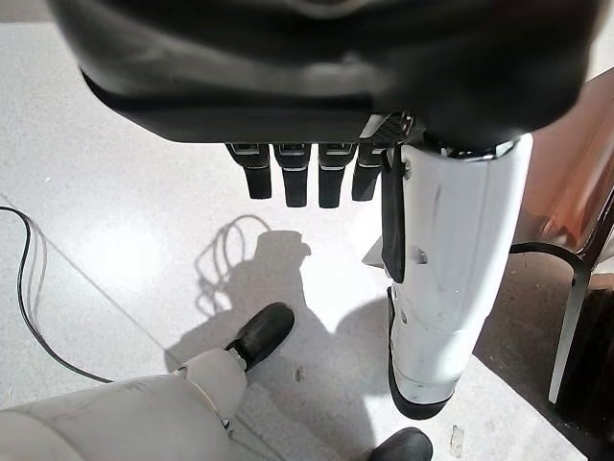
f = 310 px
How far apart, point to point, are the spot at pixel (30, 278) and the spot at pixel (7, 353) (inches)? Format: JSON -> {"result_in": 4.0}
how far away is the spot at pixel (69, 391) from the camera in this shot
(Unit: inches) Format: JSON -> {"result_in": 16.2}
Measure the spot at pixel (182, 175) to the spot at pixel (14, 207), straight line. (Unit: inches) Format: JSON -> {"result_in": 9.5}
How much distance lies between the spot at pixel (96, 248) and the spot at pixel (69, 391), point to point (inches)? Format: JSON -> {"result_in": 7.6}
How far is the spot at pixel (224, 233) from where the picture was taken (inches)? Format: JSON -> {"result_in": 19.2}
